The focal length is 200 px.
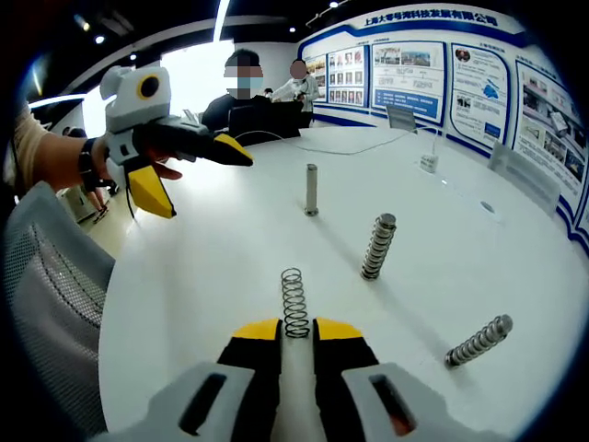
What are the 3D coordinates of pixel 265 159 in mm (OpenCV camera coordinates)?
(-70, -145, 393)

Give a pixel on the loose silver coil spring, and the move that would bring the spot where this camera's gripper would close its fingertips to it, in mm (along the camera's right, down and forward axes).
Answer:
[294,302], offset (-6, -7, 9)

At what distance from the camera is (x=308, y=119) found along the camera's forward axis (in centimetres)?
199.7

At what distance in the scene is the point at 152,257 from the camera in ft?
0.554

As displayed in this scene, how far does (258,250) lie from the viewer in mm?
178

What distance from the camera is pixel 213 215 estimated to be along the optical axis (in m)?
0.230

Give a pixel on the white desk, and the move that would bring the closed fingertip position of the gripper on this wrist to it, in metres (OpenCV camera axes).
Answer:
[213, 267], offset (-0.081, -0.026, 0.036)

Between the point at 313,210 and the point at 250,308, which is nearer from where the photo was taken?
the point at 250,308

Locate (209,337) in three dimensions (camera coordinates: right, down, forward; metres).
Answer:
(-0.061, 0.076, 0.109)

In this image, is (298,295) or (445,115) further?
(445,115)

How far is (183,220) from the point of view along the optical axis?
0.733 feet

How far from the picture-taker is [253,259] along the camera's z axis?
0.558 feet

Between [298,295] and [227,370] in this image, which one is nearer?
[227,370]

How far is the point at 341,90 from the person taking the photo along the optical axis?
266.2 cm

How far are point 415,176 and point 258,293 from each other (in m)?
0.354

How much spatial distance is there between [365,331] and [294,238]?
0.111 m

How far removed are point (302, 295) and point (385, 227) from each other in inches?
3.02

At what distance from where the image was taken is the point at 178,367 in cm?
8.6

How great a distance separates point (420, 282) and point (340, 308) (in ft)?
0.252
